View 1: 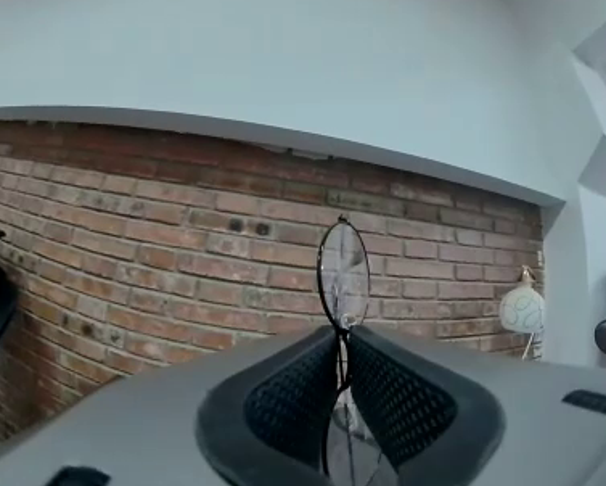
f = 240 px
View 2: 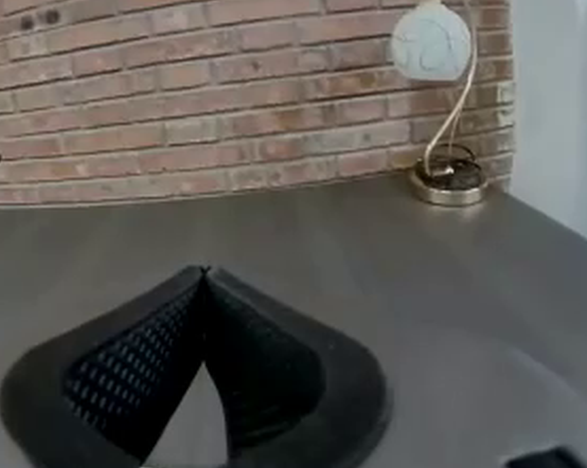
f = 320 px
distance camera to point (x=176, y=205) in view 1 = 24 inches.
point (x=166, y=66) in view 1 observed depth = 20 inches.
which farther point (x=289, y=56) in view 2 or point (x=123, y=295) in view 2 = Point (x=289, y=56) in view 2.
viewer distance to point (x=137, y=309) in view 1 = 23 inches.
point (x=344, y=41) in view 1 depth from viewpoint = 22 inches.
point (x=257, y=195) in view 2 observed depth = 26 inches.
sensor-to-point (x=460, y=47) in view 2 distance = 17 inches.
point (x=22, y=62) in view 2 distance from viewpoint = 18 inches.
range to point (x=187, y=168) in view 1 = 25 inches.
